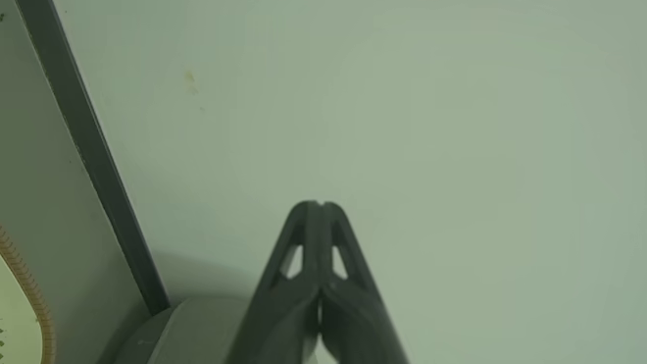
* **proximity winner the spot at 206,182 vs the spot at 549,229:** The spot at 549,229
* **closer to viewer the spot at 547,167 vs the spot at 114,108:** The spot at 547,167
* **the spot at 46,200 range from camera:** 45.6 centimeters
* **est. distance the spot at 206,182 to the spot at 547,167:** 32.9 centimeters
